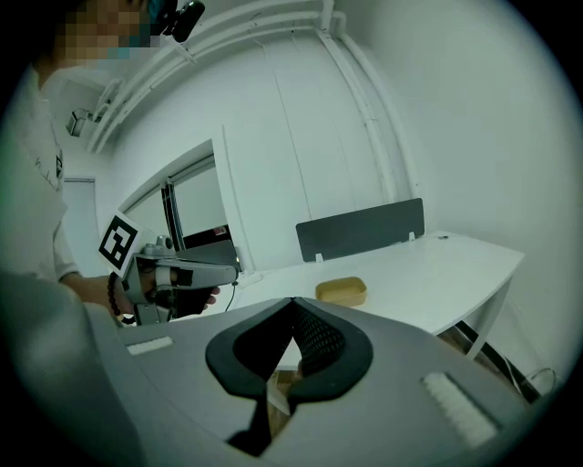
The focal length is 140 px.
Query: How far away from the viewer does the point at 215,183 sit?
[1] 62.2 cm
[2] 35.5 cm
[3] 108.8 cm
[4] 20.3 cm
Result: [3] 108.8 cm
Query: Distance from camera: which is greater, the point at 203,283 or the point at 406,251?
[1] the point at 406,251
[2] the point at 203,283
Result: [1] the point at 406,251
Query: Which has more distance from the camera: the point at 209,194 or the point at 274,106?
[1] the point at 274,106
[2] the point at 209,194
Result: [2] the point at 209,194
